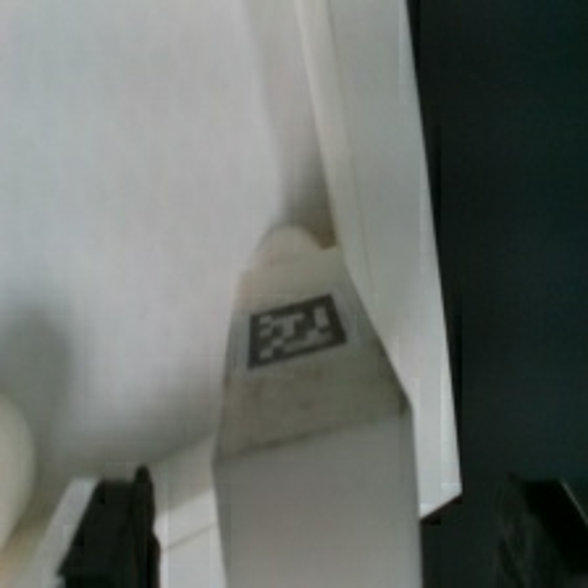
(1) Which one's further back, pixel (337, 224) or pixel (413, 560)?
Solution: pixel (337, 224)
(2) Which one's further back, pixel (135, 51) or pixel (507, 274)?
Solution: pixel (507, 274)
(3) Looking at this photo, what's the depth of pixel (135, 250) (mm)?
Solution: 146
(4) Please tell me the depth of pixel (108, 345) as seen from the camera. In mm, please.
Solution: 150
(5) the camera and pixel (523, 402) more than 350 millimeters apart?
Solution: no
